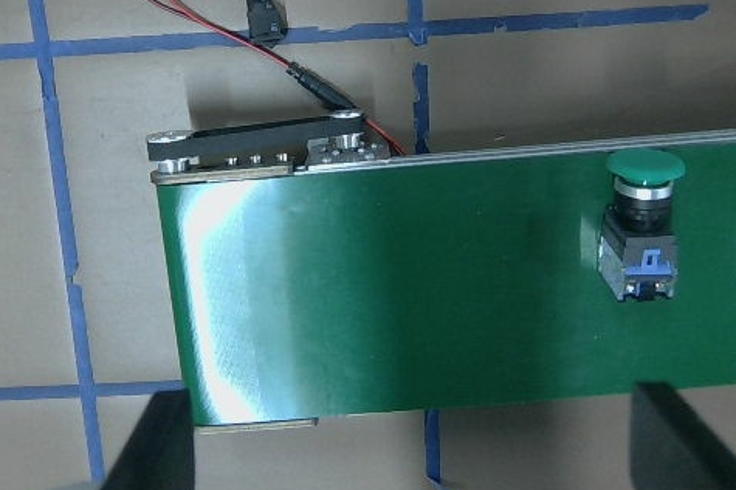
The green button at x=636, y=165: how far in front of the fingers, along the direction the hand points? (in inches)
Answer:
The axial distance from the jaws to the green button at x=636, y=165 is 9.2 in.
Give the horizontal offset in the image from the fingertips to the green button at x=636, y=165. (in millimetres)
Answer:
The side offset from the fingertips to the green button at x=636, y=165 works out to 140 mm right.
